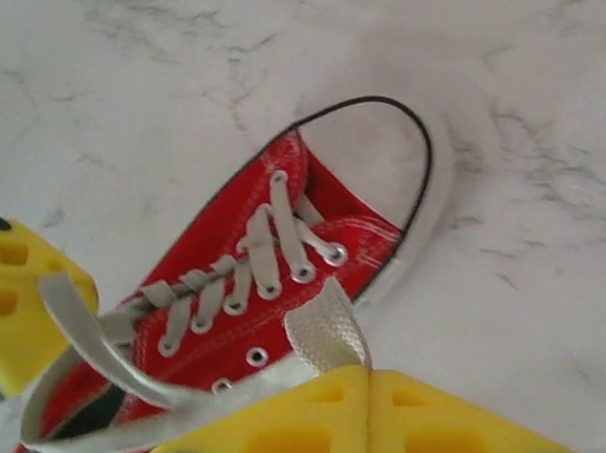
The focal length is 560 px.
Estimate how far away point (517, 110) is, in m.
0.278
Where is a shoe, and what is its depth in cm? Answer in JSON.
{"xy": [342, 199], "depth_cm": 24.0}
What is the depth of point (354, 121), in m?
0.246
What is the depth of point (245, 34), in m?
0.315
